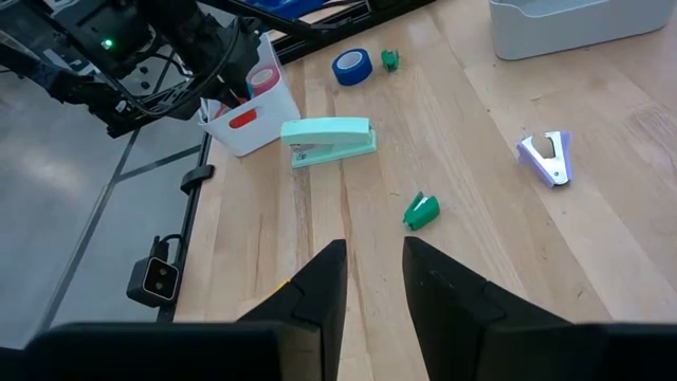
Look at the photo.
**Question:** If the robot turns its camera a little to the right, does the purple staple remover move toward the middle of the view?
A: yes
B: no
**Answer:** A

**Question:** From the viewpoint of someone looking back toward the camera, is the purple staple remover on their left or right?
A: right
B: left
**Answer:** B

